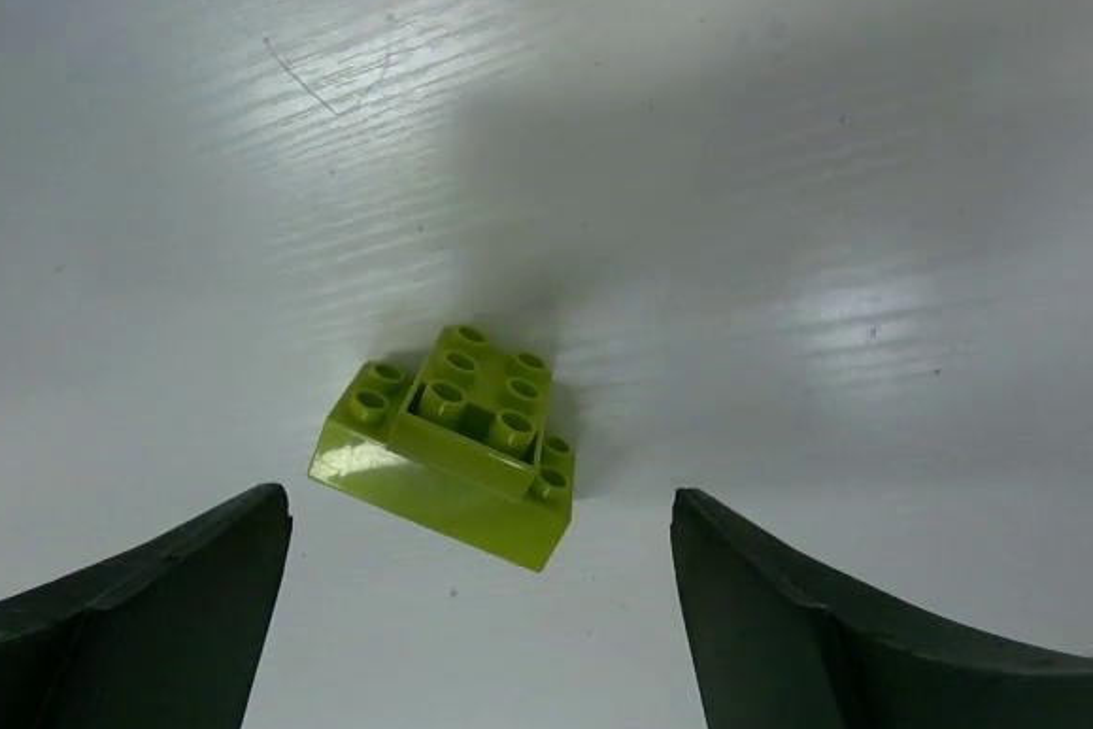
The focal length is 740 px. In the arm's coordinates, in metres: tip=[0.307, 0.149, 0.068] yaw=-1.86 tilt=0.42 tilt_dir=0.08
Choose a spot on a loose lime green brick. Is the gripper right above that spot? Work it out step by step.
Loose lime green brick: at (450, 444)
Where the gripper would land: (489, 468)
Offset right in the picture ≈ -0.008 m
Offset up in the picture ≈ 0.005 m
Picture right, in the arm's axes = (cos(yaw), sin(yaw)) = (cos(-1.86), sin(-1.86)) = (-0.285, -0.958)
Picture up, in the arm's axes = (-sin(yaw), cos(yaw)) = (0.958, -0.285)
Move = offset right × picture right + offset up × picture up = -0.008 × (-0.285, -0.958) + 0.005 × (0.958, -0.285) = (0.007, 0.006) m
Goal = tip + move = (0.307, 0.149) + (0.007, 0.006) = (0.314, 0.155) m
Length of the move = √(0.007² + 0.006²) = 0.009 m
Lined up (within 0.02 m)? 0.009 < 0.02, so yes
